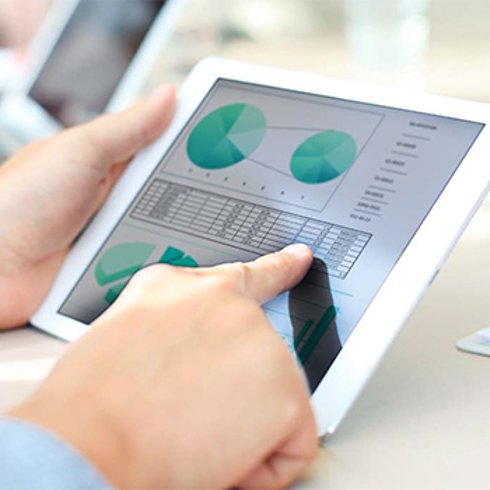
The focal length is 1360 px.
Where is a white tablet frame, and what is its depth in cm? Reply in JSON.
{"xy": [405, 268], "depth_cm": 64.5}
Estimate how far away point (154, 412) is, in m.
0.56
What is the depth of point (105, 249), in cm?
76.3
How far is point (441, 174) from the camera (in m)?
0.66
